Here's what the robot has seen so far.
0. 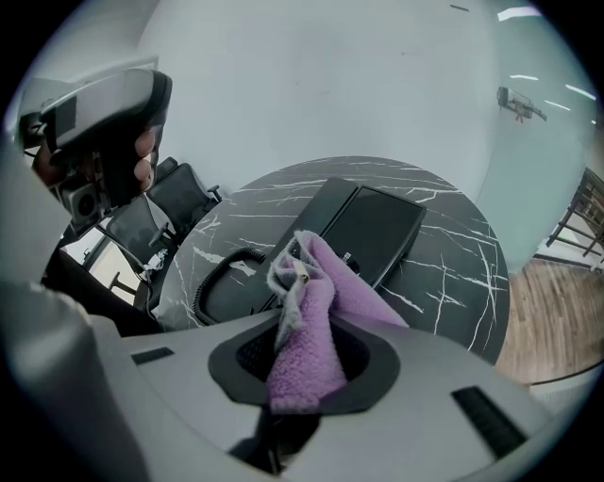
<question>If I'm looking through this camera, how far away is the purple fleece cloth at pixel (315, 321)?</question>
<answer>I'd say 0.075 m.</answer>
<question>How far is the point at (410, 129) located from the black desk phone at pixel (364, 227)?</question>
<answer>About 0.688 m apart.</answer>
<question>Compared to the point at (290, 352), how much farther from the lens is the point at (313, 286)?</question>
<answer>It's 0.030 m farther away.</answer>
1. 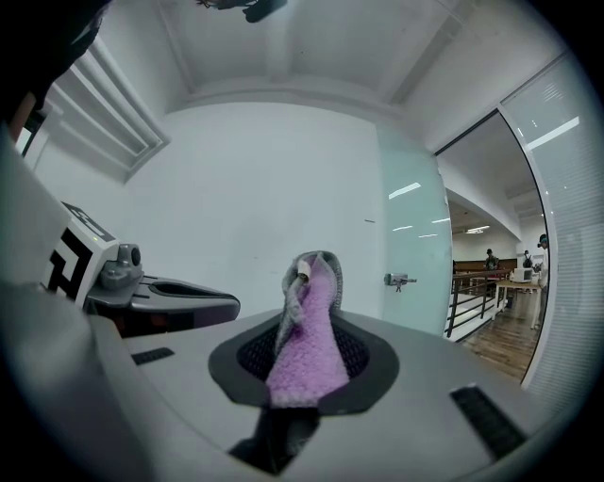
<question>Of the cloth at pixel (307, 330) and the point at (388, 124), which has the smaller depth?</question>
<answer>The cloth at pixel (307, 330), it seems.</answer>
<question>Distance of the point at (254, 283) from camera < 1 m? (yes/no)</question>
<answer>Yes</answer>
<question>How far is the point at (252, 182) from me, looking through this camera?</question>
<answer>0.909 m from the camera.</answer>
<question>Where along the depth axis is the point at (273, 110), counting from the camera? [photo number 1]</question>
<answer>0.991 m, roughly.</answer>
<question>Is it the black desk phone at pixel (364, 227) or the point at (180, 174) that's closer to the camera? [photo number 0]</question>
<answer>The nearer one is the black desk phone at pixel (364, 227).</answer>
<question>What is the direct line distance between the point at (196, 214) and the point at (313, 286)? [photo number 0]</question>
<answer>approx 1.494 m</answer>
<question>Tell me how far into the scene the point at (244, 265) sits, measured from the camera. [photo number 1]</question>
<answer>It's about 0.851 m away.</answer>
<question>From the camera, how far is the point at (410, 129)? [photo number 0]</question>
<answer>Looks like 0.440 m.</answer>
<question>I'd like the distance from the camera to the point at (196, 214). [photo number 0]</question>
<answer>Somewhere near 1.145 m.</answer>
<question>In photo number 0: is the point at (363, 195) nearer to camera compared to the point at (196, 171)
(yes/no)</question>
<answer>Yes</answer>
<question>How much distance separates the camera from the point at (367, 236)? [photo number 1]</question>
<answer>0.967 m, roughly.</answer>
